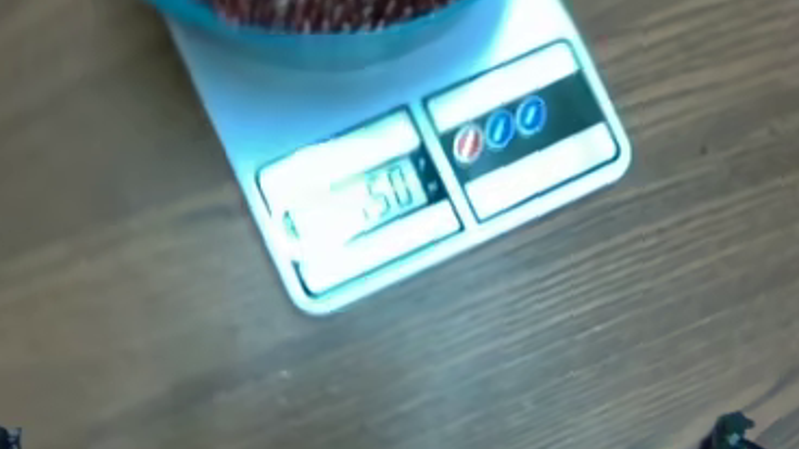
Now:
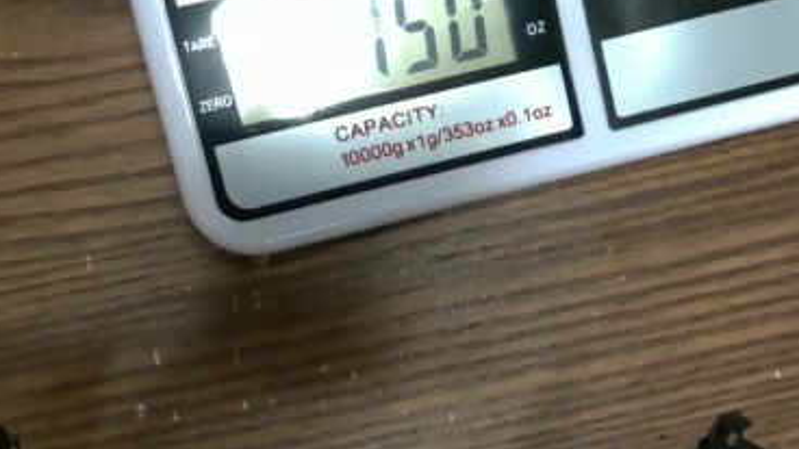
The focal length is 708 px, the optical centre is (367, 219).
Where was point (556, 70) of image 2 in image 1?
[446, 202]
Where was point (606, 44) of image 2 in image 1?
[467, 186]
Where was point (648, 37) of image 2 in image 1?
[486, 179]
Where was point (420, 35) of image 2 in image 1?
[381, 199]
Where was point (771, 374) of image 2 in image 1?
[596, 328]
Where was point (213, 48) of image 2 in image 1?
[290, 223]
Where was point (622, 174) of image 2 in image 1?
[492, 244]
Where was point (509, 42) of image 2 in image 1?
[422, 194]
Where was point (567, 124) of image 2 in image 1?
[457, 226]
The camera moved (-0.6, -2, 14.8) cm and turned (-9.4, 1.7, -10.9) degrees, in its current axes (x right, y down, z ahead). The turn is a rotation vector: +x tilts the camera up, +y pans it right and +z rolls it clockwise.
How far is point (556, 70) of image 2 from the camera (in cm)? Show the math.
Match in image 1: (446, 202)
Lens distortion: small
Corrected for the turn = (446, 202) rotated by (9.4, -1.7, 10.9) degrees = (439, 99)
Shift in x = 439 - 556 = -117 px
Pixels from centre = 439 - 367 = 72 px
Depth = (focal length × move right - pixels from centre × move ahead) / shift = (708 × (-0.6) - 72 × 14.8) / (-117) = (-424.8 - 1065.6) / (-117) = -1490.4 / (-117) = 12.7 cm
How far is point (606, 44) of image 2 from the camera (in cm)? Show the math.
Match in image 1: (467, 186)
Lens distortion: small
Corrected for the turn = (467, 186) rotated by (9.4, -1.7, 10.9) degrees = (463, 87)
Shift in x = 463 - 606 = -143 px
Pixels from centre = 463 - 367 = 96 px
Depth = (focal length × move right - pixels from centre × move ahead) / shift = (708 × (-0.6) - 96 × 14.8) / (-143) = (-424.8 - 1420.8) / (-143) = -1845.6 / (-143) = 12.9 cm
